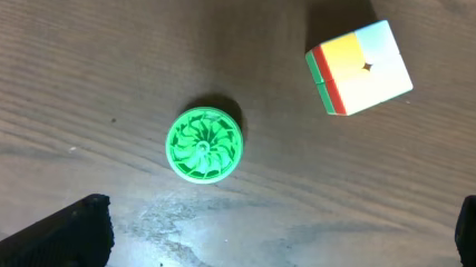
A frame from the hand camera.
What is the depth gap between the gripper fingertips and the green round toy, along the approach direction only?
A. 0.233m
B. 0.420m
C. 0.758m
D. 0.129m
D. 0.129m
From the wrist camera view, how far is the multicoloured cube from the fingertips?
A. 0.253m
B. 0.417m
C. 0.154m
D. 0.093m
C. 0.154m
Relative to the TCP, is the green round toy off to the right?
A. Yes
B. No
B. No
